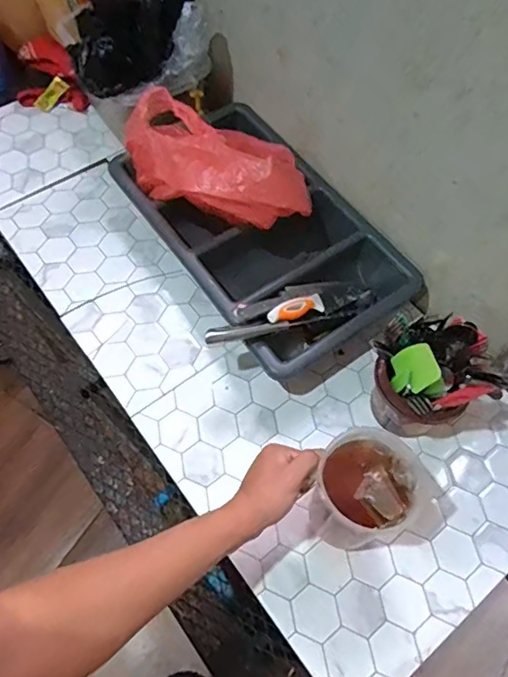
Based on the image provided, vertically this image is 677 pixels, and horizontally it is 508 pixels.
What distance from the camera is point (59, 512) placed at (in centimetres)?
141.9

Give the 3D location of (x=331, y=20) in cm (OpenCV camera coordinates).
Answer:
(11.2, -45.4, 74.6)

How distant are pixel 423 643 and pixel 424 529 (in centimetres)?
13.8

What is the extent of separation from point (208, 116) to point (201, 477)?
2.146 ft

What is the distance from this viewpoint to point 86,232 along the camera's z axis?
0.95m

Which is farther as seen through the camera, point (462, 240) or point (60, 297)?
point (60, 297)

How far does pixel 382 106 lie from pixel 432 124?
0.10 metres

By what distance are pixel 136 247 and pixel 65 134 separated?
325mm

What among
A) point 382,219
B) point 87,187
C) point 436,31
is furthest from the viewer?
point 87,187

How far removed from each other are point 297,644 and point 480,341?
1.457 feet

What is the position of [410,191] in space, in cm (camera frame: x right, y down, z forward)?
(23.2, -21.9, 77.4)

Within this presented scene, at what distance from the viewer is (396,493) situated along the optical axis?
0.57 m

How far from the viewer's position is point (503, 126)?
2.001 ft

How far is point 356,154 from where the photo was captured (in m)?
0.83

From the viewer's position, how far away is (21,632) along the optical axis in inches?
15.05

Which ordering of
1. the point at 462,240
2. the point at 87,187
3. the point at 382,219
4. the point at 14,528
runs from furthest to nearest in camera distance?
the point at 14,528
the point at 87,187
the point at 382,219
the point at 462,240

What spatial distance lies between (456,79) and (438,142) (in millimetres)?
87

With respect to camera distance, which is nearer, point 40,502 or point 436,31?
point 436,31

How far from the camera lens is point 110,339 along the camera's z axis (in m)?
0.84

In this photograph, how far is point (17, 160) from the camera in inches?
40.37

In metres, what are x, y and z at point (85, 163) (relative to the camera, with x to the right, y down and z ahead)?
(-0.335, -0.348, 1.036)

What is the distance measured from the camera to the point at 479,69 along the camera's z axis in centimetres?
59.7

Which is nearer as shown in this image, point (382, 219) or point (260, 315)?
point (260, 315)
